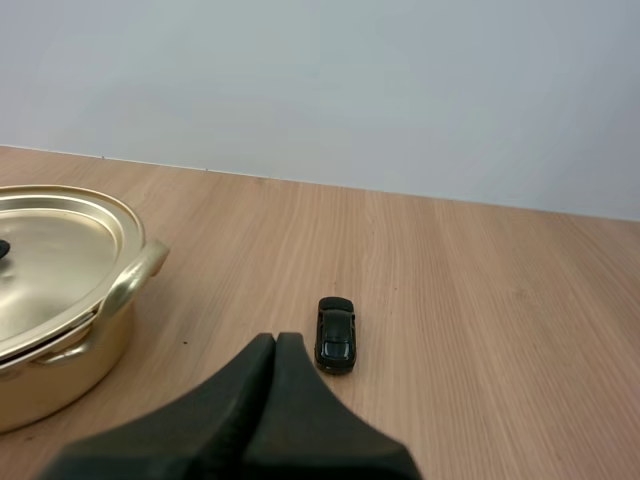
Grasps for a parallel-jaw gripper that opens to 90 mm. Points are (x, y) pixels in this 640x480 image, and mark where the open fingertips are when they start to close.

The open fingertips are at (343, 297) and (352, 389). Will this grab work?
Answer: Yes

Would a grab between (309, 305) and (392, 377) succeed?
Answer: No

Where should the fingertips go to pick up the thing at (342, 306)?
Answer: [[301, 335], [367, 340]]

